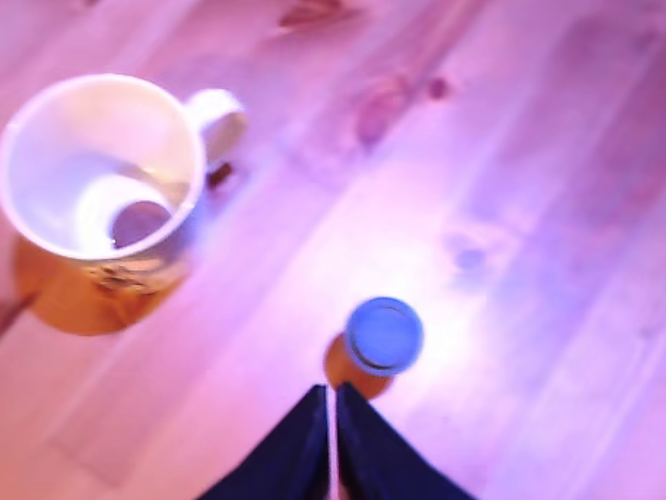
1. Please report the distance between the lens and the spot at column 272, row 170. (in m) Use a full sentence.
The camera sees the spot at column 272, row 170 at a depth of 0.359 m.
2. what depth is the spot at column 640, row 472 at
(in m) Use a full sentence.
The spot at column 640, row 472 lies at roughly 0.325 m from the camera.
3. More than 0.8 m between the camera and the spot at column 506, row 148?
No.
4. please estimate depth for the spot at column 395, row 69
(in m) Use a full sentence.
The camera is separated from the spot at column 395, row 69 by 0.383 m.
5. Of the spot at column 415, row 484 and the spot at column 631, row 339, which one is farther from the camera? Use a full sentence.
Of the pair the spot at column 631, row 339 and the spot at column 415, row 484, the one farther out is the spot at column 631, row 339.
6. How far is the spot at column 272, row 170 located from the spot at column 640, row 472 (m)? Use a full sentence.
The segment joining the spot at column 272, row 170 and the spot at column 640, row 472 has a length of 0.238 m.
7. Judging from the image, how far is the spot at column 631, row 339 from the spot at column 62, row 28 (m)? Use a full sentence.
The direct distance between the spot at column 631, row 339 and the spot at column 62, row 28 works out to 0.355 m.
